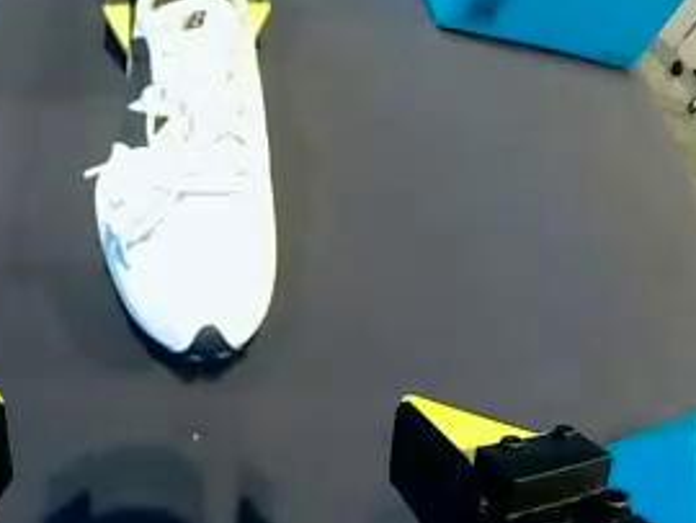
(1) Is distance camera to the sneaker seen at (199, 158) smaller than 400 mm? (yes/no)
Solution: yes
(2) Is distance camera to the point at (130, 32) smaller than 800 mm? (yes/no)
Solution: yes
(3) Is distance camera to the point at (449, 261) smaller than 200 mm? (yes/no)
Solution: no
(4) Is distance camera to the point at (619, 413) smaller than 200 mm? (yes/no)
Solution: no
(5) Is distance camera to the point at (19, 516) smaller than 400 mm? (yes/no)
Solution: yes
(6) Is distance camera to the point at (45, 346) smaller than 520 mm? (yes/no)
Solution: yes
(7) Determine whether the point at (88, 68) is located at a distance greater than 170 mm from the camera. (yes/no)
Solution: yes
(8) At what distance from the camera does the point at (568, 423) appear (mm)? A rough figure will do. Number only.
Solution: 382
